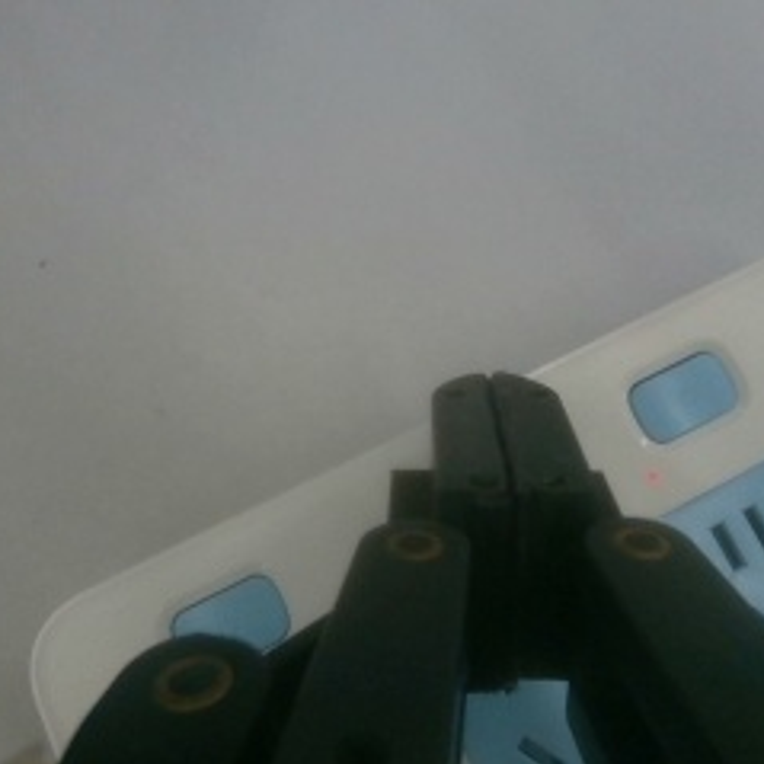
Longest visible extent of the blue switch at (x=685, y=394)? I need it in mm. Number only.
18
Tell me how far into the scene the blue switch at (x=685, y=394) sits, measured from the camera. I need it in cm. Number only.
11.9
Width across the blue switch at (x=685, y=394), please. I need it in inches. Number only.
0.4
